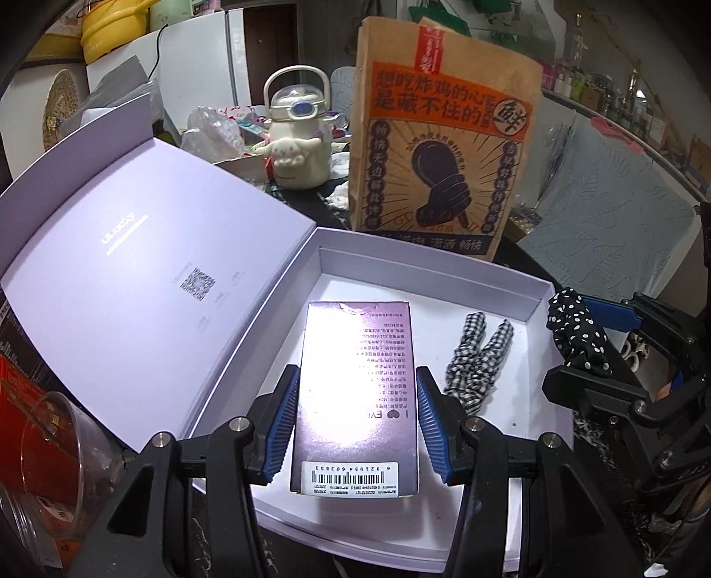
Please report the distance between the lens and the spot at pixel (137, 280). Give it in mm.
~139 mm.
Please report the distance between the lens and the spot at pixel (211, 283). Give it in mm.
~165 mm.
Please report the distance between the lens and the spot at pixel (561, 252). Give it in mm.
~594 mm.
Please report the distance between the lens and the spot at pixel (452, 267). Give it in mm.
~224 mm.
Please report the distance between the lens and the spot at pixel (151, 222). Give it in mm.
~160 mm.
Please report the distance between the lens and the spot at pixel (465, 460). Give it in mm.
~64 mm.
